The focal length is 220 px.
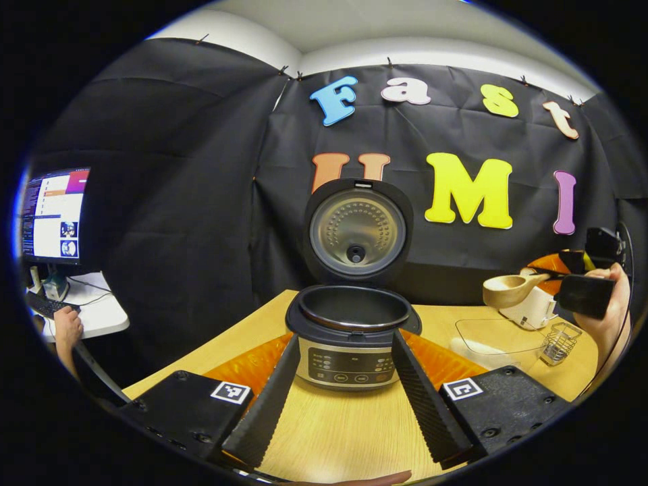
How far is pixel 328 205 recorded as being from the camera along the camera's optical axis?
0.406 m

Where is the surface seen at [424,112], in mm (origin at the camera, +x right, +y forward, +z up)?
(397, 657, 623)

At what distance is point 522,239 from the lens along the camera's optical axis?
525 mm

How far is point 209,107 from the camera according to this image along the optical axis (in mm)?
667

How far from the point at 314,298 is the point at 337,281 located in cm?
8.1

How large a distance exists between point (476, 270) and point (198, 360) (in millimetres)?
866

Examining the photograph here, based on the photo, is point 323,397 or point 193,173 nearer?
point 323,397

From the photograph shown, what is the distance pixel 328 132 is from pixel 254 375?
3.295 feet

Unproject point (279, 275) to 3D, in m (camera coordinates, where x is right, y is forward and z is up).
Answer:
(-0.200, 0.921, -0.163)

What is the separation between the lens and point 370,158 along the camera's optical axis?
78.3 cm

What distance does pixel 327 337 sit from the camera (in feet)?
0.786

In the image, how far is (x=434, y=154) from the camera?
65.6cm

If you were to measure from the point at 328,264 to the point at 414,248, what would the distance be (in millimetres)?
412

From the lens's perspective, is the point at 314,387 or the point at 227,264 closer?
the point at 314,387

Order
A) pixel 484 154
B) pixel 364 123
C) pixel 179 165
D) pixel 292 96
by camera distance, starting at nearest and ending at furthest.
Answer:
1. pixel 484 154
2. pixel 179 165
3. pixel 364 123
4. pixel 292 96

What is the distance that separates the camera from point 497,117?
1.649ft

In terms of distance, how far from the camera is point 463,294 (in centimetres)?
67.1

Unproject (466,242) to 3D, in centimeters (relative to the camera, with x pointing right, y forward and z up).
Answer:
(49.9, 63.6, 0.2)

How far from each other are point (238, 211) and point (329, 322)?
2.560ft

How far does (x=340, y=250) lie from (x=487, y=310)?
66.4 centimetres

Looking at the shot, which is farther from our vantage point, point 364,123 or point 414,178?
point 364,123

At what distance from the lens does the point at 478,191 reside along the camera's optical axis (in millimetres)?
593

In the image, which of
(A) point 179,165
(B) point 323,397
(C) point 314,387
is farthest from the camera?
(A) point 179,165
